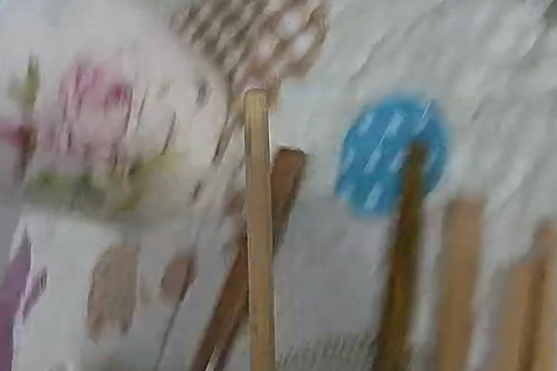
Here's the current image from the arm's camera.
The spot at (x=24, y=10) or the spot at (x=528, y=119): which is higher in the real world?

spot at (x=24, y=10)

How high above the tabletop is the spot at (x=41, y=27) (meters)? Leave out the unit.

0.084

